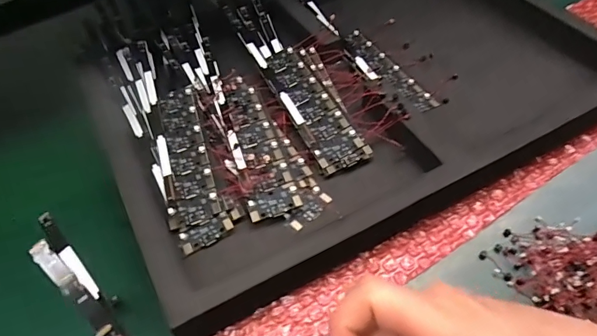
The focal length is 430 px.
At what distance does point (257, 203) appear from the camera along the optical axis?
11.77 inches

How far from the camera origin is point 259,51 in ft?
1.311

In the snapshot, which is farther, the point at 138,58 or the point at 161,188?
the point at 138,58

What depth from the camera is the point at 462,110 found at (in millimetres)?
362

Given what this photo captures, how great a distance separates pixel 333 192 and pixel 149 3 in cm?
28.5

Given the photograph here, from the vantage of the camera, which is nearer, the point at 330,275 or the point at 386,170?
the point at 330,275

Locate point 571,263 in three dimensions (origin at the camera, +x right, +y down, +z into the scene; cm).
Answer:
(18.4, 6.4, 29.0)

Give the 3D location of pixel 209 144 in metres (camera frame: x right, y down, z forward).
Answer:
(-0.069, -0.018, 0.331)

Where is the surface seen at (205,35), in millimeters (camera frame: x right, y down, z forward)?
(-91, -129, 422)

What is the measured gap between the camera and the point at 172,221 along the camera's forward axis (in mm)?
298

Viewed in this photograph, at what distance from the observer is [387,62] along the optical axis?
408 mm

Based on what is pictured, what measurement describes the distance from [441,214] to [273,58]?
201 millimetres

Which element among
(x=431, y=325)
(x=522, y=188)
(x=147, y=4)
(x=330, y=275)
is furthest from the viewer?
(x=147, y=4)

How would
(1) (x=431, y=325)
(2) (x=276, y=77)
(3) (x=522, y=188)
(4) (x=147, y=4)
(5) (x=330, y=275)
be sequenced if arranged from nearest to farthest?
(1) (x=431, y=325) < (5) (x=330, y=275) < (3) (x=522, y=188) < (2) (x=276, y=77) < (4) (x=147, y=4)

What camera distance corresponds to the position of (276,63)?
38.7 cm

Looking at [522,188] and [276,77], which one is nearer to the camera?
[522,188]

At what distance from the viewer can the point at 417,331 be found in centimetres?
14.8

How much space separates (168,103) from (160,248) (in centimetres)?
14.6

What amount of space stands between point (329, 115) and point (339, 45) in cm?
9.4

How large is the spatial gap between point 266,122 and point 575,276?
9.51 inches

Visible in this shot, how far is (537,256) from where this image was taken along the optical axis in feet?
0.957

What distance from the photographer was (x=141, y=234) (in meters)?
0.273

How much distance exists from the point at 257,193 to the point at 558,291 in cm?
20.4
